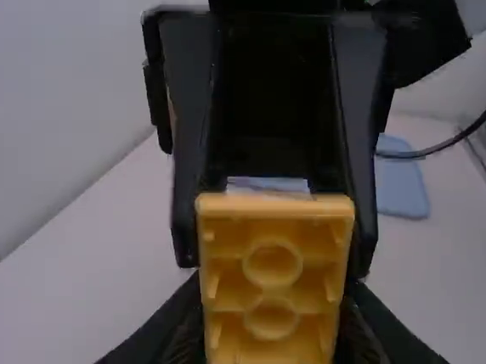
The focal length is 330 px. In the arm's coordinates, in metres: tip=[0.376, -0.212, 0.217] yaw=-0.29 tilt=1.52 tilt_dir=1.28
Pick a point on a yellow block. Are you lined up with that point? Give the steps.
Yellow block: at (274, 293)
Where the gripper would land if lowered vertically: below the picture
Gap right in the picture ≈ 0.000 m
Gap up in the picture ≈ -0.019 m (as if seen from straight overhead; perspective puts the point's pixel above the landing spot)
Picture right, in the arm's axes = (cos(yaw), sin(yaw)) = (cos(-0.29), sin(-0.29)) = (0.958, -0.286)
Picture up, in the arm's axes = (-sin(yaw), cos(yaw)) = (0.286, 0.958)
Move = gap right × picture right + gap up × picture up = 0.000 × (0.958, -0.286) + (-0.019) × (0.286, 0.958) = (-0.005, -0.018) m
Goal = tip + move = (0.376, -0.212) + (-0.005, -0.018) = (0.371, -0.230) m
Length of the move = √((-0.005)² + (-0.018)²) = 0.019 m
Lined up (within 0.02 m)? 0.019 < 0.02, so yes
